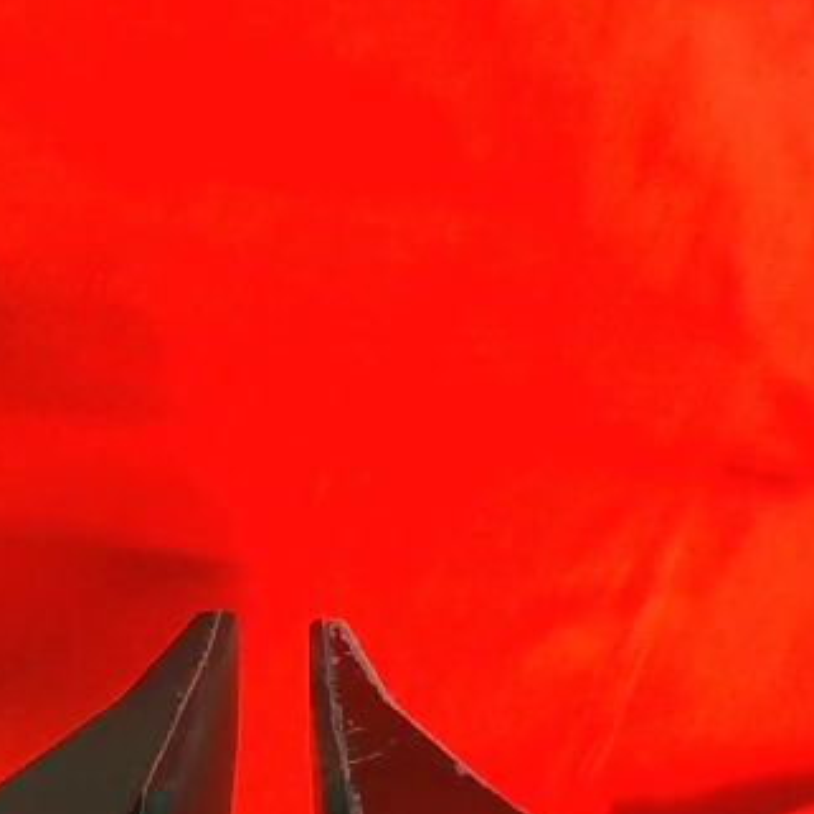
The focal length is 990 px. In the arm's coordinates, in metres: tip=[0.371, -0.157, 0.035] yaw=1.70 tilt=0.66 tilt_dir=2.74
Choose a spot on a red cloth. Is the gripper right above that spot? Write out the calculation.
Red cloth: at (566, 275)
Spot straight below the gripper: (228, 586)
Offset right in the image: about 0.064 m
Offset up in the image: about 0.050 m
Image right, in the arm's axes = (cos(yaw), sin(yaw)) = (cos(1.70), sin(1.70)) = (-0.129, 0.992)
Image up, in the arm's axes = (-sin(yaw), cos(yaw)) = (-0.992, -0.129)
Move = offset right * image right + offset up * image up = 0.064 * (-0.129, 0.992) + 0.050 * (-0.992, -0.129) = (-0.058, 0.057) m
Goal = tip + move = (0.371, -0.157) + (-0.058, 0.057) = (0.313, -0.100) m
Length of the move = sqrt((-0.058)^2 + 0.057^2) = 0.081 m
Lined up (within 0.02 m)? 0.081 >= 0.02, so no
